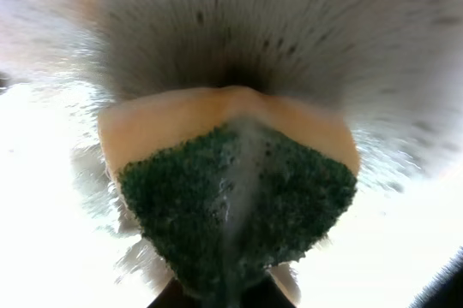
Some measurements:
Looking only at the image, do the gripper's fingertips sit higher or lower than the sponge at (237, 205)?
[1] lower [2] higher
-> 1
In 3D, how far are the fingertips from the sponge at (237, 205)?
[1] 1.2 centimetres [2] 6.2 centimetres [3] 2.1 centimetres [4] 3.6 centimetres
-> 4
